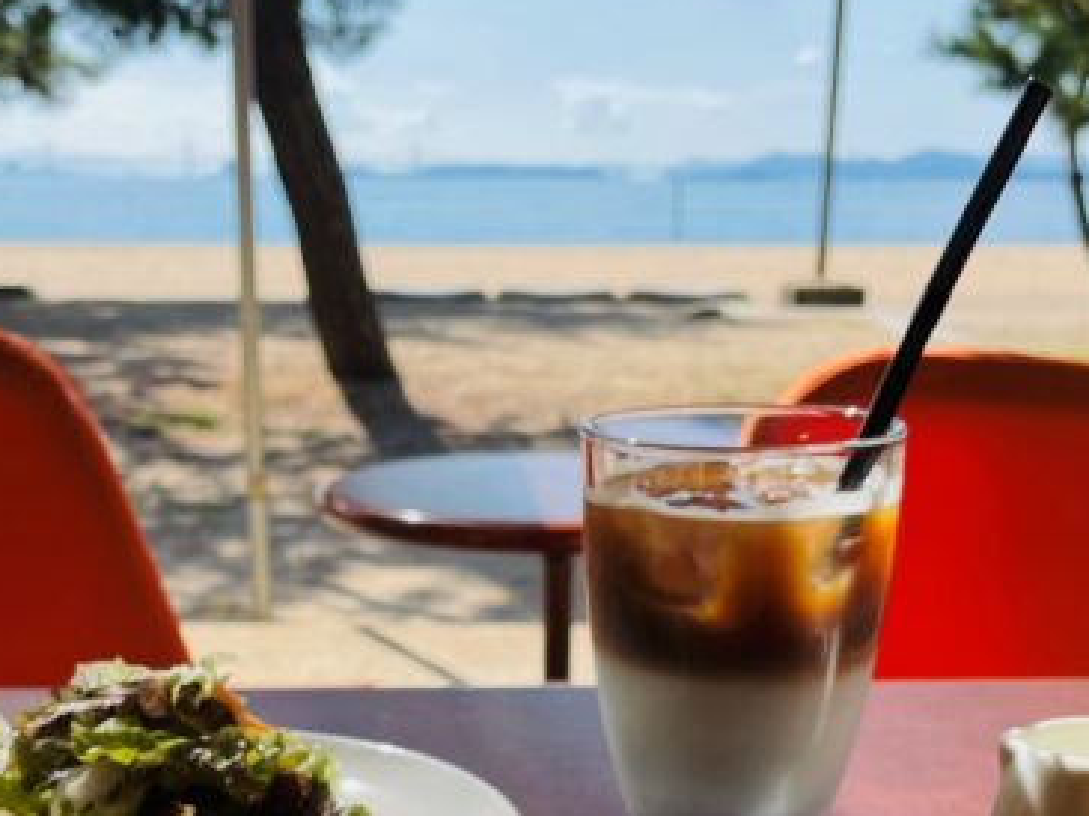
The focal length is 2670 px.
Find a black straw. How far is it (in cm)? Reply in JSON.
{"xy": [947, 275], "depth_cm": 67.0}
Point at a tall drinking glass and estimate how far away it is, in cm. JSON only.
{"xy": [733, 620], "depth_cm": 66.5}
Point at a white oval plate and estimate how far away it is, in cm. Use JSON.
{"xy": [382, 775], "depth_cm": 74.5}
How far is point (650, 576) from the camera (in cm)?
66.9
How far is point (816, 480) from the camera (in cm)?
66.4
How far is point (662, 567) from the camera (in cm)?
66.5
